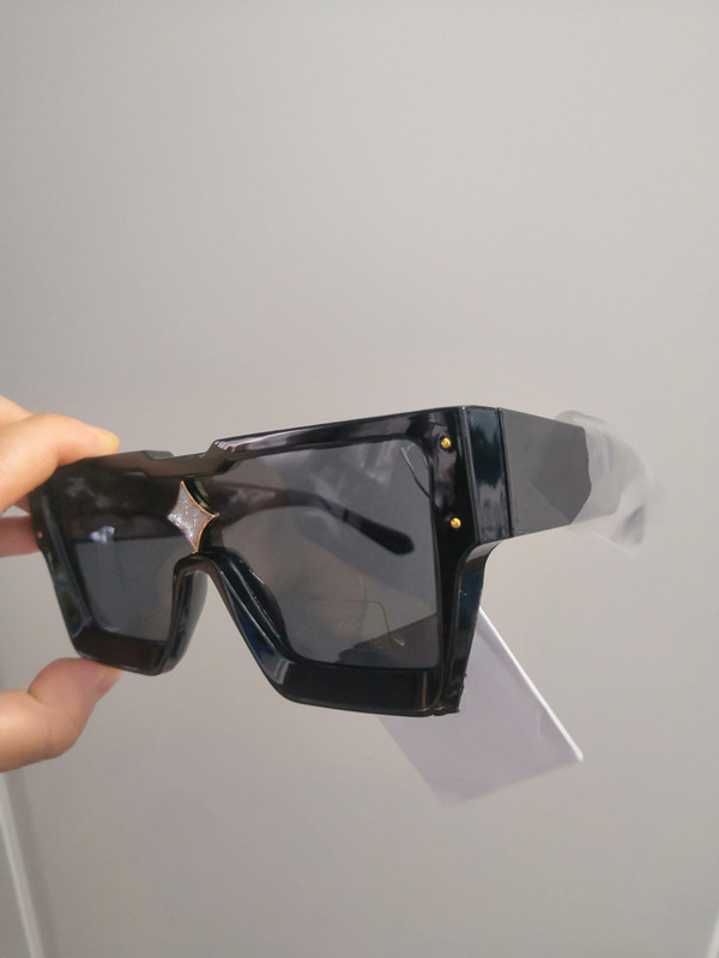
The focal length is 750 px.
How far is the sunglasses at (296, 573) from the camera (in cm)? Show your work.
Edge pixels: (46, 566), (592, 489)
Actual size ≈ 16.5 cm
Size in the image = sqrt((592 - 46)^2 + (566 - 489)^2) = 551 px
Depth = focal length * actual size / size in the image = 750 * 16.5 / 551 = 22.5 cm
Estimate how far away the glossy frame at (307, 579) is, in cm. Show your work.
Edge pixels: (45, 565), (591, 491)
Actual size ≈ 16.4 cm
Size in the image = sqrt((591 - 45)^2 + (565 - 491)^2) = 551 px
Depth = focal length * actual size / size in the image = 750 * 16.4 / 551 = 22.3 cm
